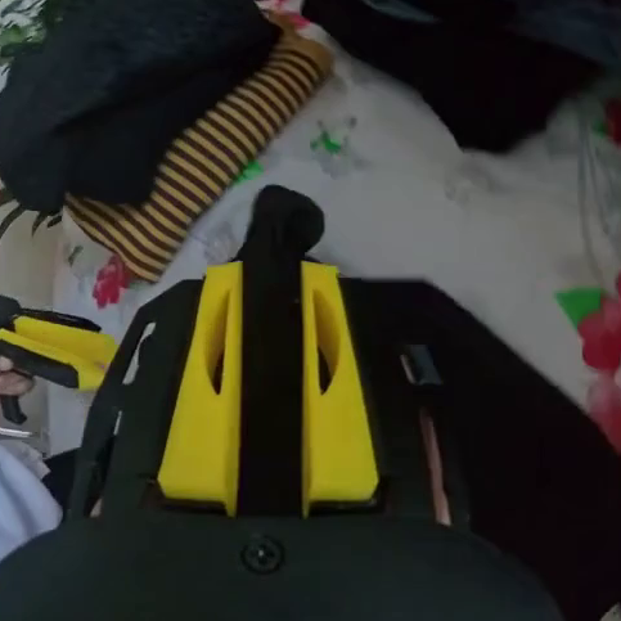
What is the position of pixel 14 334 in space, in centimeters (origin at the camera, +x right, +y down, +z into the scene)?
(-25.4, 2.8, 24.6)

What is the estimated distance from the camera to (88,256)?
505 mm

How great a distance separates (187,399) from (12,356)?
27.7cm

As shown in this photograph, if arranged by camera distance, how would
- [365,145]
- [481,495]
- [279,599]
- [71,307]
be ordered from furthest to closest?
[71,307], [365,145], [481,495], [279,599]

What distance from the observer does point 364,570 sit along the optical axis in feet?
0.155

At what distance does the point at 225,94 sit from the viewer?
343 millimetres

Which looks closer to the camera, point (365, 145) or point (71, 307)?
point (365, 145)

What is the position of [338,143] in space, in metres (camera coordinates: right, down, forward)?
(0.035, -0.174, 0.359)

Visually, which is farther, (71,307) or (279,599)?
(71,307)

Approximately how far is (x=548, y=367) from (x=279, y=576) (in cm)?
23.7

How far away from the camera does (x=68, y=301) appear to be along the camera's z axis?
488 millimetres

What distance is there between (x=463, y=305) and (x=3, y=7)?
1.001 metres

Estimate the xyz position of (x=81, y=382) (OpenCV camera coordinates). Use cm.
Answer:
(-18.2, 6.3, 25.2)

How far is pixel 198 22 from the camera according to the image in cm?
25.9

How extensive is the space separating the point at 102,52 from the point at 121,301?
302 mm

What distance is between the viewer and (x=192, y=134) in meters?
0.346

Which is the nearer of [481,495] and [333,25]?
[481,495]

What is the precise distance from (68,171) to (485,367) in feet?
1.245

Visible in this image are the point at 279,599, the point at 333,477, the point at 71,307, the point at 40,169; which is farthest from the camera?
the point at 71,307

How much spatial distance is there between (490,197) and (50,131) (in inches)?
15.02

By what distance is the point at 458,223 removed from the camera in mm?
278

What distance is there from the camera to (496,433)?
8.00 inches

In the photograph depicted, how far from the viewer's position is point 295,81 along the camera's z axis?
1.205ft
